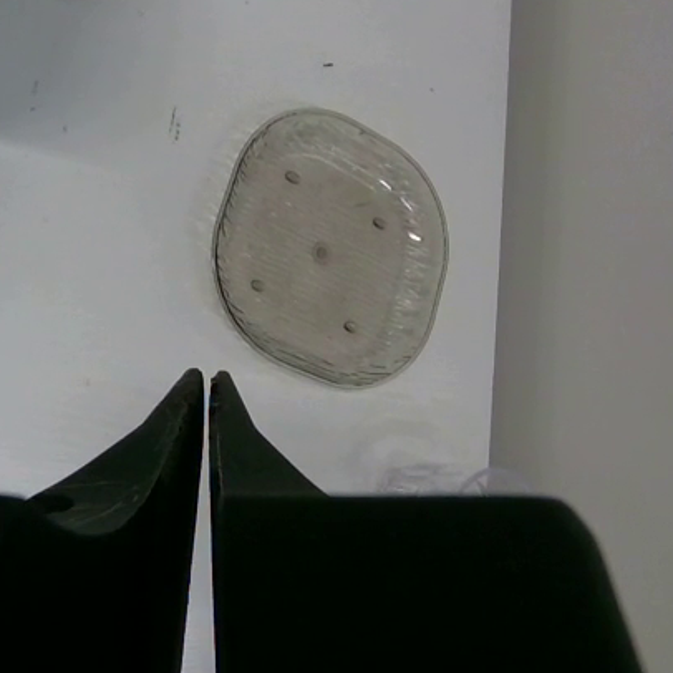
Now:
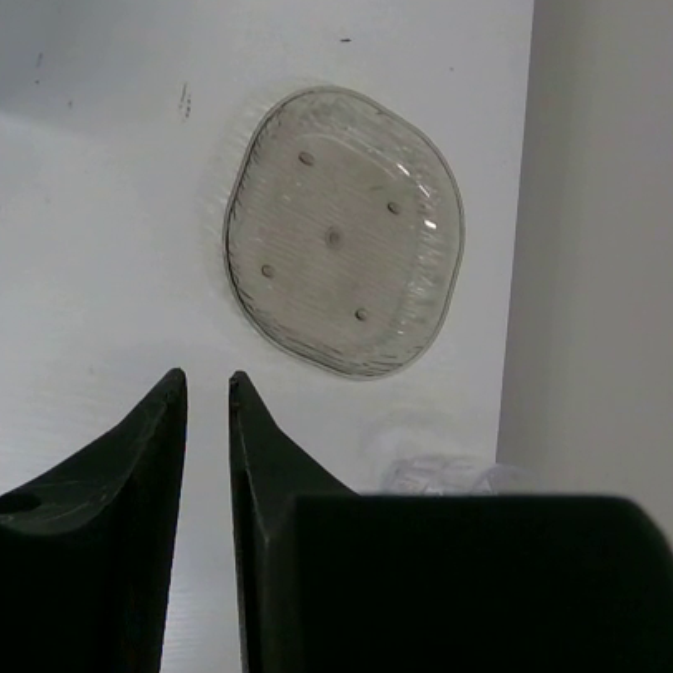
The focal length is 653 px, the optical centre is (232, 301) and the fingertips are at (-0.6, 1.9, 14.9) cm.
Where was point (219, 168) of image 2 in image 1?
[208, 187]
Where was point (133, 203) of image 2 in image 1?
[126, 221]
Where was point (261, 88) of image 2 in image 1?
[246, 111]
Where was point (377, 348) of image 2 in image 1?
[366, 359]
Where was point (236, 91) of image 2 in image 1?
[223, 115]
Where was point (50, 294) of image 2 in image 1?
[47, 308]
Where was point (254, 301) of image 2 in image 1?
[244, 315]
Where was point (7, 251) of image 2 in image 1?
[5, 267]
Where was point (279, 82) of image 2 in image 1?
[264, 105]
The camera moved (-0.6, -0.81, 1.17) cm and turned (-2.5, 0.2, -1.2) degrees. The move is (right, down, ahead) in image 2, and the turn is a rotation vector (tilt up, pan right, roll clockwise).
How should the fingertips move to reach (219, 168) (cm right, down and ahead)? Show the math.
In image 1: (208, 187)
Lens distortion: small
With the camera's turn undone = (208, 187) rotated by (2.5, -0.2, 1.2) degrees = (208, 157)
Parallax in x = 208 - 219 = -11 px
Pixels from centre = 208 - 232 = -24 px
Depth = (focal length · move right - pixels from centre · move ahead) / parallax = (653 · (-0.6) - (-24) · 1.17) / (-11) = (-391.8 - (-28.08)) / (-11) = -363.72 / (-11) = 33.1 cm
Right of the camera = (x - centre x) · depth / focal length = (219 - 232) · 33.1 / 653 = -0.7 cm
Down from the camera = (y - centre y) · depth / focal length = (168 - 301) · 33.1 / 653 = -6.7 cm
Offset = (right, down, depth) - fingertips = (-0.7, -6.7, 33.1) - (-0.6, 1.9, 14.9) = (-0.1, -8.6, 18.2) cm
If I closed now, would that point be between the fingertips? no
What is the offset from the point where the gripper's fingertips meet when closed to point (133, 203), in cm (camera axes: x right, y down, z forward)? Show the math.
In image 1: (126, 221)
Lens distortion: small
With the camera's turn undone = (126, 221) rotated by (2.5, -0.2, 1.2) degrees = (125, 190)
Parallax in y = 190 - 203 = -13 px
Pixels from centre = 190 - 301 = -111 px
Depth = (focal length · move down - pixels from centre · move ahead) / parallax = (653 · (-0.81) - (-111) · 1.17) / (-13) = (-528.93 - (-129.87)) / (-13) = -399.06 / (-13) = 30.7 cm
Right of the camera = (x - centre x) · depth / focal length = (133 - 232) · 30.7 / 653 = -4.7 cm
Down from the camera = (y - centre y) · depth / focal length = (203 - 301) · 30.7 / 653 = -4.6 cm
Offset = (right, down, depth) - fingertips = (-4.7, -4.6, 30.7) - (-0.6, 1.9, 14.9) = (-4.1, -6.5, 15.8) cm
If I closed now, would that point be between the fingertips? no
